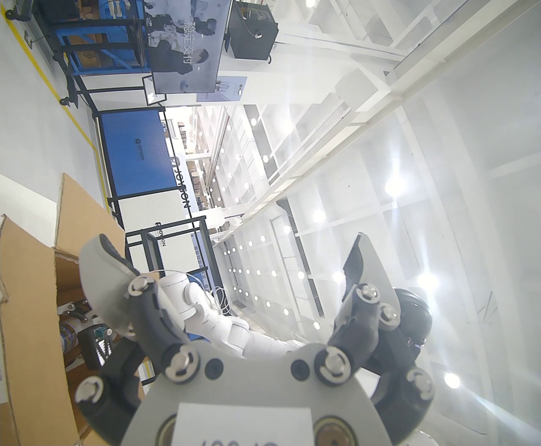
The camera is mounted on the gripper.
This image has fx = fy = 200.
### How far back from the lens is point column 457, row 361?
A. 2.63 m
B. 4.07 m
A

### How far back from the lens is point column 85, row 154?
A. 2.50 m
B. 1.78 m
A

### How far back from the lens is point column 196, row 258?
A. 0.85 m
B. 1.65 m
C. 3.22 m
C

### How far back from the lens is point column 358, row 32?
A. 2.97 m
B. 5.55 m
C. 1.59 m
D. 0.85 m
A

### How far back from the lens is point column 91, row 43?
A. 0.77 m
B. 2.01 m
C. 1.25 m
B

